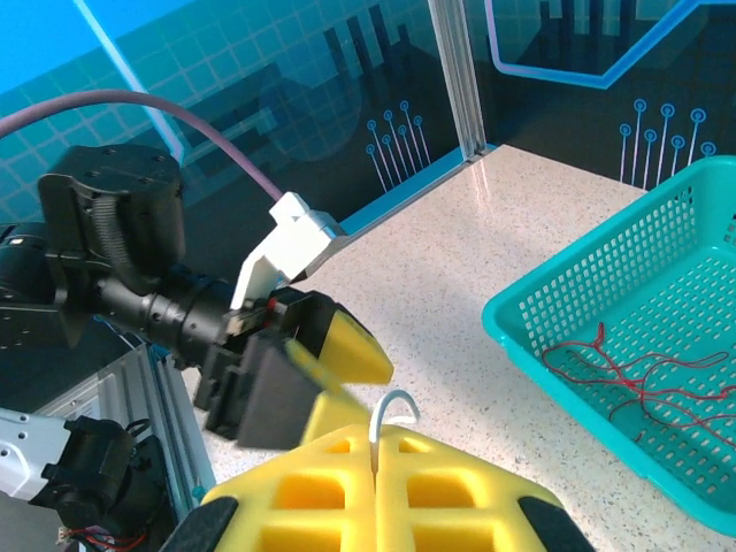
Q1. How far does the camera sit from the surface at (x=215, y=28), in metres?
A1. Approximately 0.618 m

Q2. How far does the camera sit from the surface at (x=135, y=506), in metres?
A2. Approximately 0.476 m

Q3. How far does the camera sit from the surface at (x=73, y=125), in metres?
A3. Approximately 0.585 m

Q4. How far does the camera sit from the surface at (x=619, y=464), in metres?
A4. Approximately 0.406 m

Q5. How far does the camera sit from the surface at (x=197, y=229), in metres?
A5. Approximately 0.731 m

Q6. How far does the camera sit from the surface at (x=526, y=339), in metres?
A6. Approximately 0.474 m

